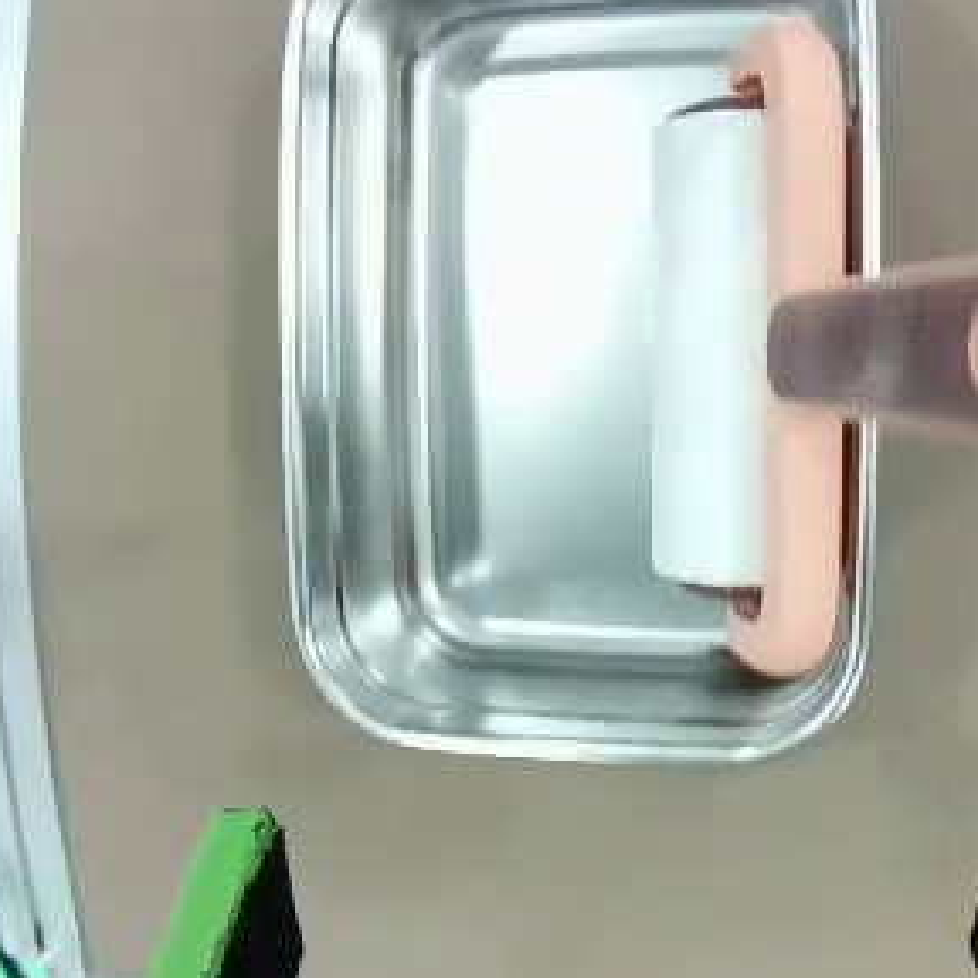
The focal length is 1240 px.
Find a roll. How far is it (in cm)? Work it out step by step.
Pixel: (708, 151)
Endpoints: (711, 106), (711, 589)
Size in pixels = 589 - 106 = 483 px
Actual size ≈ 10.1 cm
Distance from the camera = focal length * actual size / size in pixels = 1240 * 10.1 / 483 = 25.9 cm
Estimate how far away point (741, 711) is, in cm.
26.9
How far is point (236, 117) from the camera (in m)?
0.312
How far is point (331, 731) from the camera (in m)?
0.331
